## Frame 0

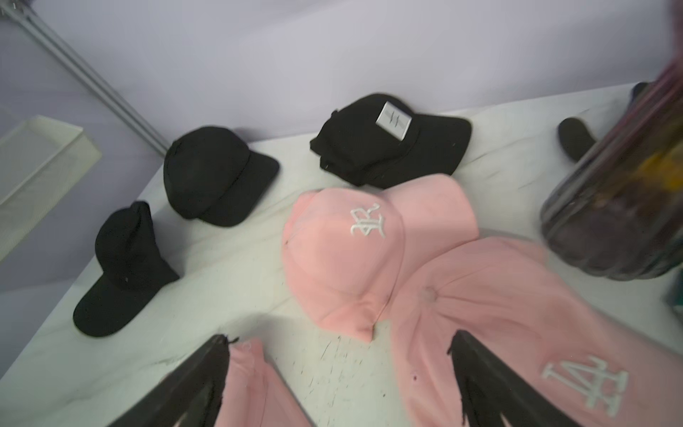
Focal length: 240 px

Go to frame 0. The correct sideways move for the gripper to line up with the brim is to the left.
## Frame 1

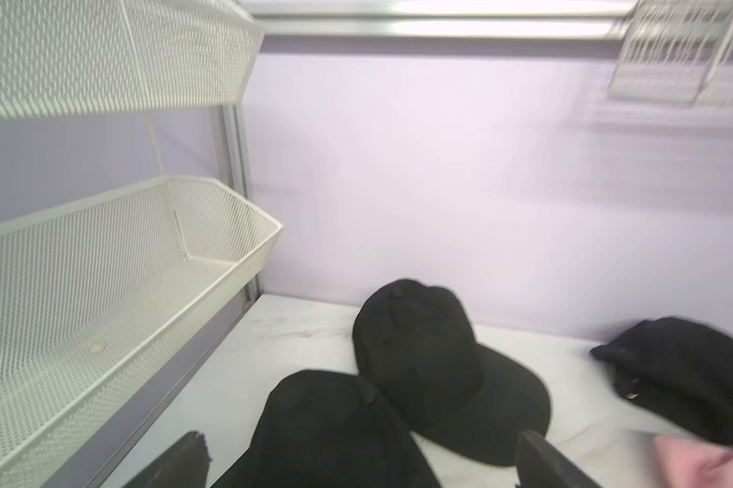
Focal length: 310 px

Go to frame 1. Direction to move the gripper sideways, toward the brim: right.
